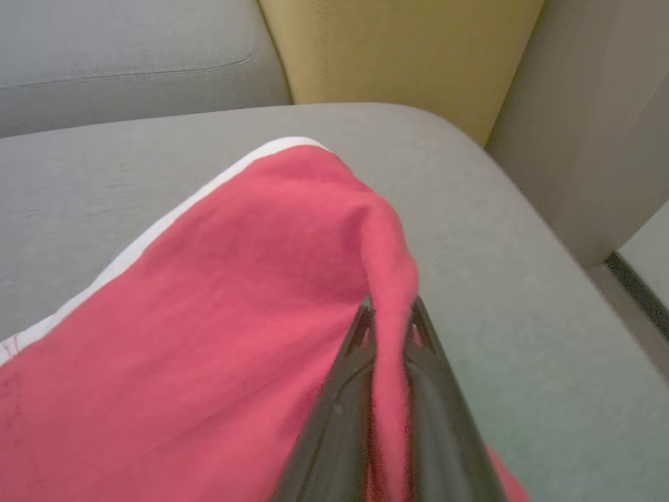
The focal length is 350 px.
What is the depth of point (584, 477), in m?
0.162
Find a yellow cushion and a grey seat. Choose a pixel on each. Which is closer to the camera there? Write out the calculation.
Yellow cushion: pixel (419, 49), depth ≈ 40.7 cm
Grey seat: pixel (48, 196), depth ≈ 21.4 cm
Comparison: 21.4 < 40.7
Answer: grey seat
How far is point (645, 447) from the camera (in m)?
0.174
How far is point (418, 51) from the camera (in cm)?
40.8
